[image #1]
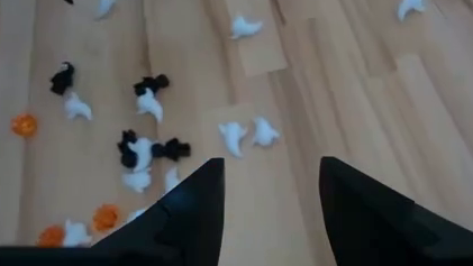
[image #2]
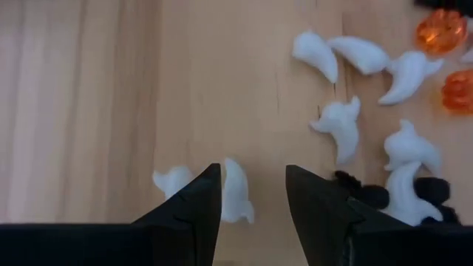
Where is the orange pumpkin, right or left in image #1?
left
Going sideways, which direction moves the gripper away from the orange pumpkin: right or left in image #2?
left
